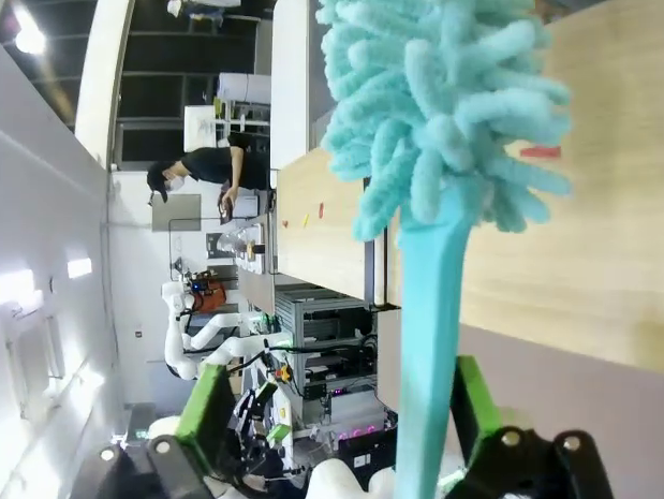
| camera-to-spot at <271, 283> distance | 7 ft |
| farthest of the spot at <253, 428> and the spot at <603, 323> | The spot at <253, 428> |
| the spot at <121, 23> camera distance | 16 ft |
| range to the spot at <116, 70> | 17 ft |
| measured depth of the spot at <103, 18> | 16 ft |
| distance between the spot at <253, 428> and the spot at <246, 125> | 15 ft |
